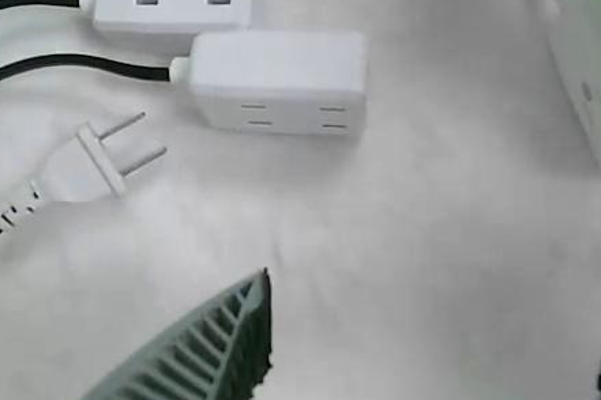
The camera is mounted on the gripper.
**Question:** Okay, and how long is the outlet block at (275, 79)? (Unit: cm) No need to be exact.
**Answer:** Around 5 centimetres, longest side.

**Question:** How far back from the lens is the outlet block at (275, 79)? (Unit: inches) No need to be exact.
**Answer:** 6 inches or so.

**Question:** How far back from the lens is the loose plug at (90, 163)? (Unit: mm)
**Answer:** Approximately 171 millimetres.

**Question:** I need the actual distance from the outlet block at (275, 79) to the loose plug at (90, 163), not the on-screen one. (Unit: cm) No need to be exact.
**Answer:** I'd say 6 centimetres.

